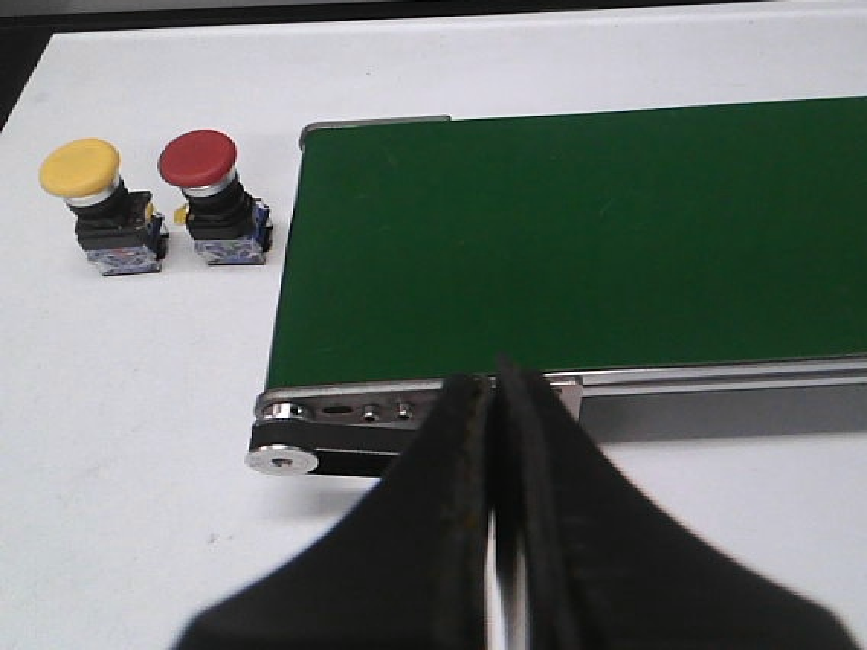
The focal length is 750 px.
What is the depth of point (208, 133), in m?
0.387
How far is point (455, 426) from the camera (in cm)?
9.9
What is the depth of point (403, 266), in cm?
33.9
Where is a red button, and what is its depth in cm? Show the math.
Pixel: (199, 157)
Edges: (159, 158), (234, 158)
Size in pixels = 234 - 159 = 75 px
Real size ≈ 3.7 cm
Depth = focal length · real size / size in pixels = 750 · 3.7 / 75 = 37.0 cm
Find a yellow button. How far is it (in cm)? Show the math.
Pixel: (80, 168)
Edges: (41, 168), (118, 168)
Size in pixels = 118 - 41 = 77 px
Real size ≈ 3.7 cm
Depth = focal length · real size / size in pixels = 750 · 3.7 / 77 = 36.0 cm
